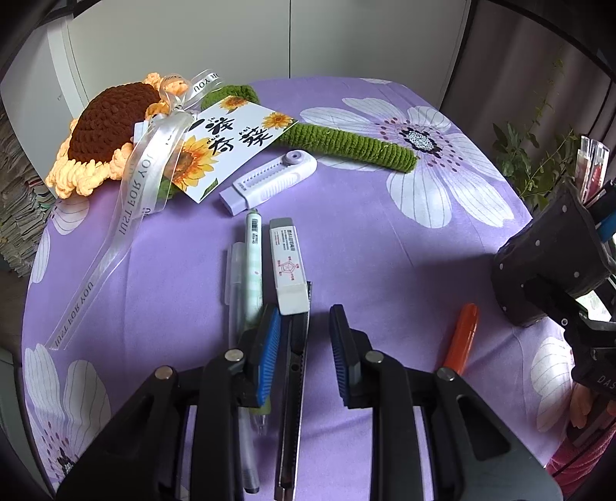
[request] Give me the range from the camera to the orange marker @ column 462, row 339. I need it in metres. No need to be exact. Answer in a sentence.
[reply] The distance from the camera to the orange marker @ column 462, row 339 is 0.11 metres.
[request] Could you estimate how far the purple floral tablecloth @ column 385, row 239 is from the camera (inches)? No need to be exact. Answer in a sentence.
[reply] The camera sees the purple floral tablecloth @ column 385, row 239 at a depth of 6 inches.
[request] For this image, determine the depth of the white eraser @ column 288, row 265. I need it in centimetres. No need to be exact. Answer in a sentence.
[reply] The depth of the white eraser @ column 288, row 265 is 13 centimetres.
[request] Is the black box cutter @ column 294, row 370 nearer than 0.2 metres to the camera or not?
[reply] yes
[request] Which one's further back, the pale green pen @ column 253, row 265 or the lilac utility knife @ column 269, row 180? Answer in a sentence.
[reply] In terms of distance to the camera, between the pale green pen @ column 253, row 265 and the lilac utility knife @ column 269, row 180 the larger belongs to the lilac utility knife.
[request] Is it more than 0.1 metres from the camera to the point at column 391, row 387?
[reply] no
